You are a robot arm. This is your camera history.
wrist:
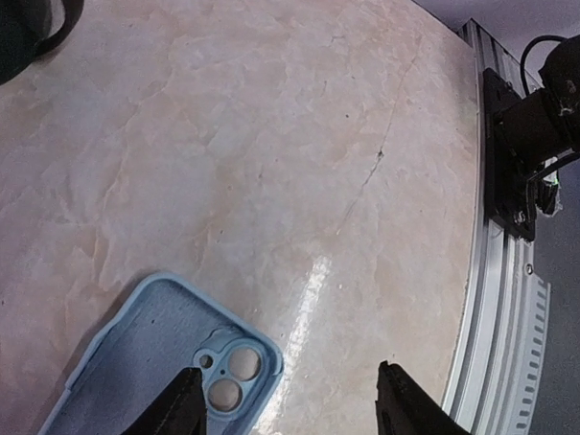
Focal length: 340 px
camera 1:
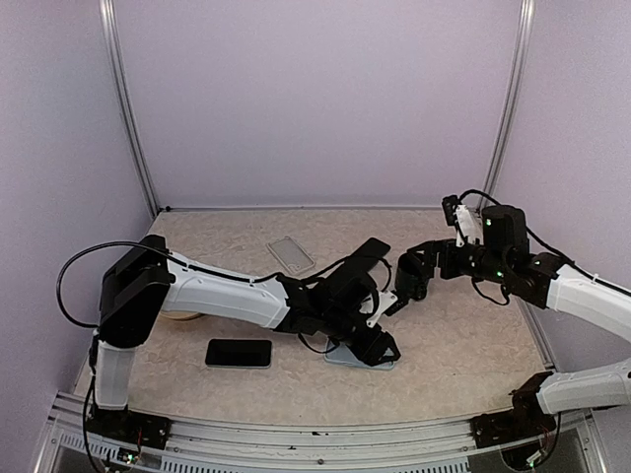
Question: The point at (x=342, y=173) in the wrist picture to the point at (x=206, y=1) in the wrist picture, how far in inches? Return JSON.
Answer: {"answer_in": 6.2}

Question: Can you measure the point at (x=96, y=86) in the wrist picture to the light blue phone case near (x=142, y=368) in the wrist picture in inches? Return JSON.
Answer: {"answer_in": 5.8}

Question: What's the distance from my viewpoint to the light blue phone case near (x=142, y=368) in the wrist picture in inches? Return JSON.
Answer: {"answer_in": 5.0}

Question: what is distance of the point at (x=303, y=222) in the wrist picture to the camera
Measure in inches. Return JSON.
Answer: {"answer_in": 7.1}

